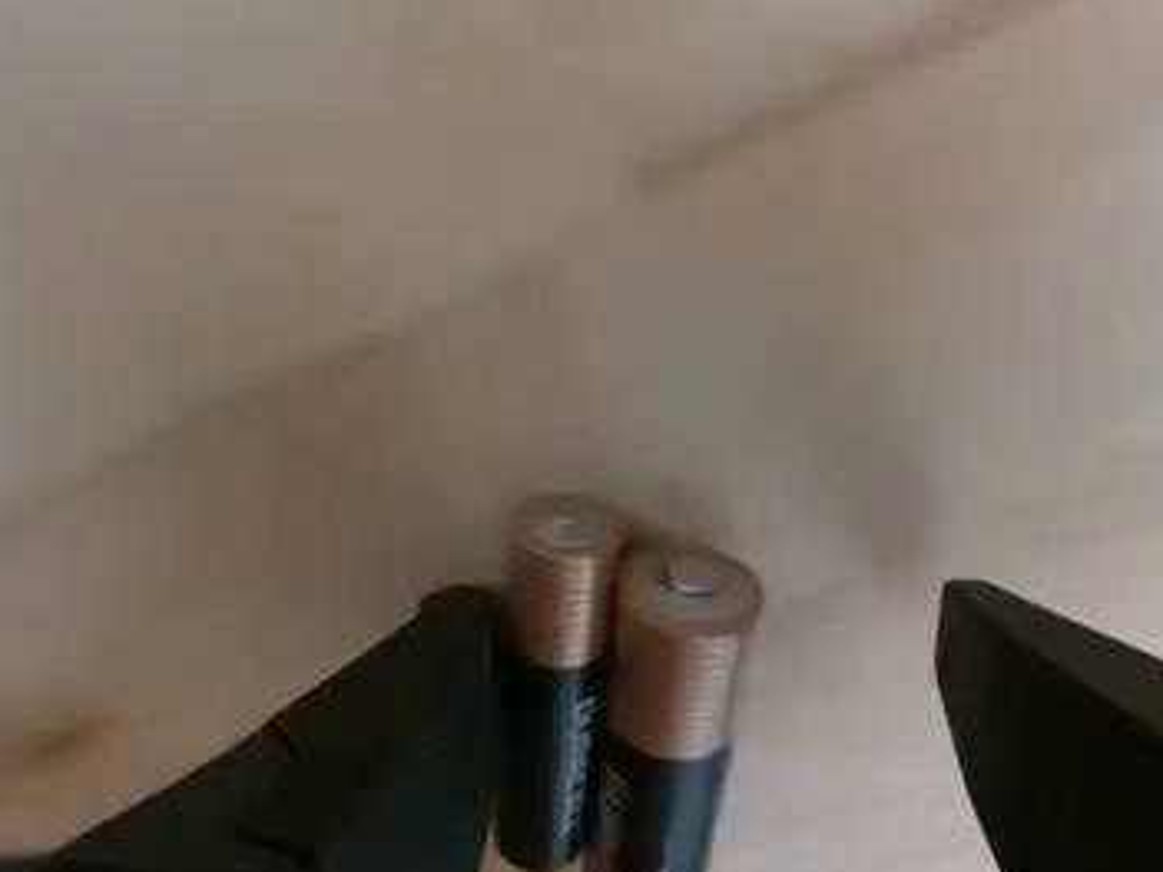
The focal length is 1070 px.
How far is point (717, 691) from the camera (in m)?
0.097
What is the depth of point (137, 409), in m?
0.088
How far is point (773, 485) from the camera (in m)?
0.103
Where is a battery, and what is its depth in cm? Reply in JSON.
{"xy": [690, 591], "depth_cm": 9.6}
